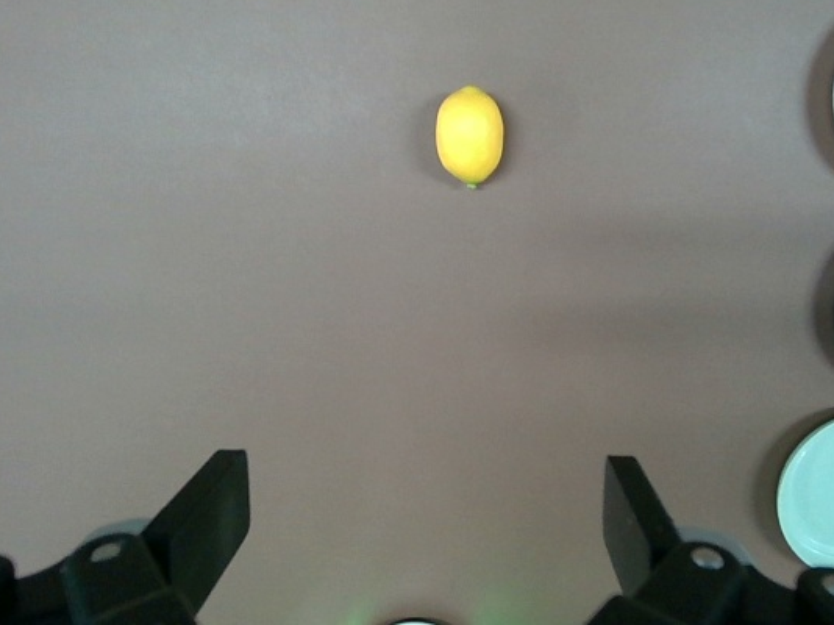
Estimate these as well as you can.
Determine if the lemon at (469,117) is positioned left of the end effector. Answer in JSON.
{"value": false}
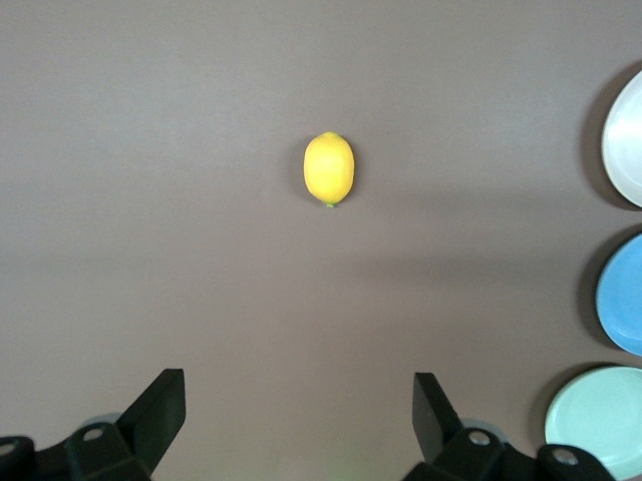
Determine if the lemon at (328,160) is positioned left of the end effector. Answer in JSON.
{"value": false}
